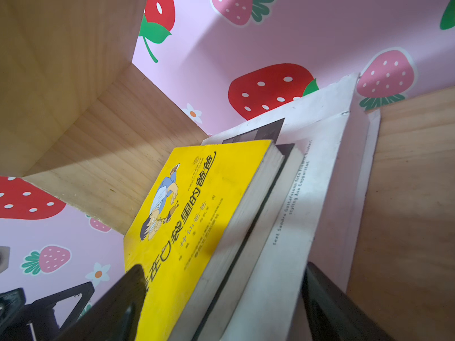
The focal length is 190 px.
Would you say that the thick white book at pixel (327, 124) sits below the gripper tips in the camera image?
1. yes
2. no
2
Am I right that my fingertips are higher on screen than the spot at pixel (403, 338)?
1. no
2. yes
2
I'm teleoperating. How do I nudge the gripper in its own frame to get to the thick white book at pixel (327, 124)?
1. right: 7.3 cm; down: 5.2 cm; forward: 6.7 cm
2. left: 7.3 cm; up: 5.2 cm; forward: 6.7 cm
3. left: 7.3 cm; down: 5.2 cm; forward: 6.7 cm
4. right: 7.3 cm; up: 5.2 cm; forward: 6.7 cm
4
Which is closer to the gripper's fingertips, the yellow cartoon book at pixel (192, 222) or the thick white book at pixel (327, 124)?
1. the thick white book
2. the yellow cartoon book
2
